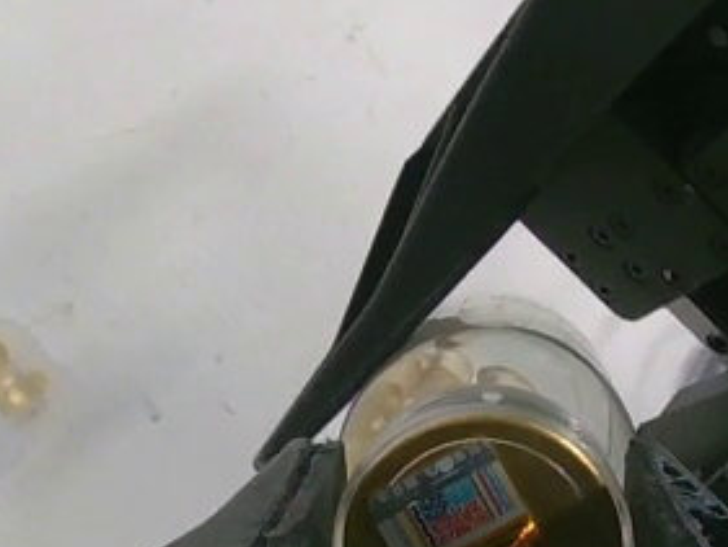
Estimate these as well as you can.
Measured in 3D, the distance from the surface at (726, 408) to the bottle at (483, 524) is seven centimetres.
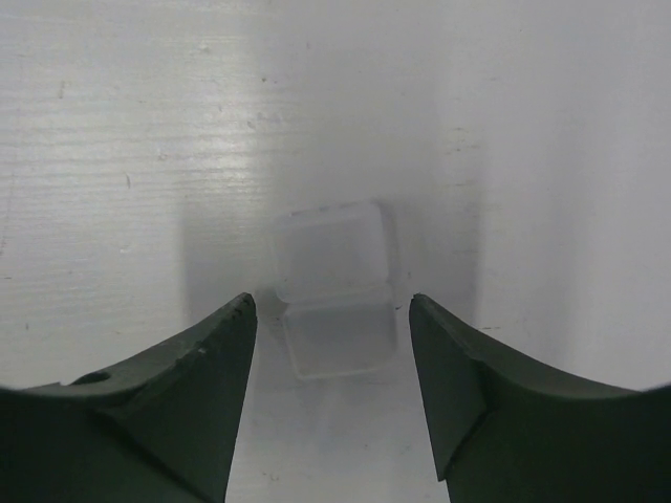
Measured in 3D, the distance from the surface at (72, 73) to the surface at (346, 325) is thirteen centimetres.
